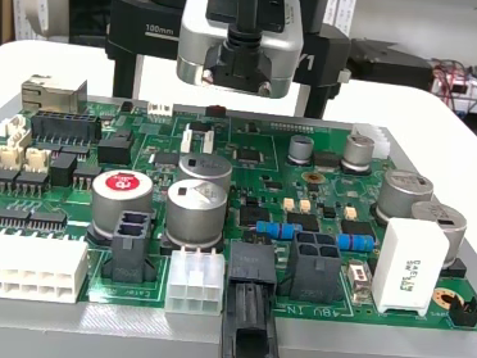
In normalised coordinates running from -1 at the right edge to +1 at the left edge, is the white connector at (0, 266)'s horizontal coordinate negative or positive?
Positive

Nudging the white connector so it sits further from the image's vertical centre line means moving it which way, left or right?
Left

